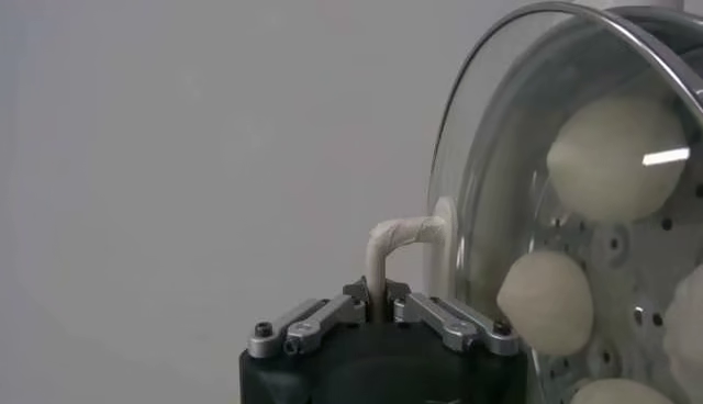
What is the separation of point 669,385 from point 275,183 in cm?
41.4

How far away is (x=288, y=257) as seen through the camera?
47.0cm

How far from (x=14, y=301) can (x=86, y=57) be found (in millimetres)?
316

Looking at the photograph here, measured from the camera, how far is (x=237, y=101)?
485 millimetres

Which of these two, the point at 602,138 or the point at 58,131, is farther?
the point at 58,131

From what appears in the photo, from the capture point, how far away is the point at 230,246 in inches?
18.23

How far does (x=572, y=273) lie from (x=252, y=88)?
429mm

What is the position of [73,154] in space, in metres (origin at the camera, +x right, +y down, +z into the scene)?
(-0.356, -0.063, 0.454)

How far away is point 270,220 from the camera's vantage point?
47.3cm

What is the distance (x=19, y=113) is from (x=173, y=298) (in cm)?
30.3

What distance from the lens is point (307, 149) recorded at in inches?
19.15

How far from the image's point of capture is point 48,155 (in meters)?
0.450

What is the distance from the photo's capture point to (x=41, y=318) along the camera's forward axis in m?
0.430

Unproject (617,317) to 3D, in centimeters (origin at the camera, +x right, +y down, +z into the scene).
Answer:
(16.3, 7.0, 22.1)

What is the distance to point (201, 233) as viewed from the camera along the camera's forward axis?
0.461 m

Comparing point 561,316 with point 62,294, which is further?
point 62,294

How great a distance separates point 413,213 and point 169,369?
14.36 inches

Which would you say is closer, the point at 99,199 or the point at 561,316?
the point at 561,316

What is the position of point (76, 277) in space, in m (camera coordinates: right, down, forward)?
(-0.341, 0.090, 0.439)

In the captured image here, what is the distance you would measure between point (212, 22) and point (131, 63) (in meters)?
0.120

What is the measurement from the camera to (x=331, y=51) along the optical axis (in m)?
0.503
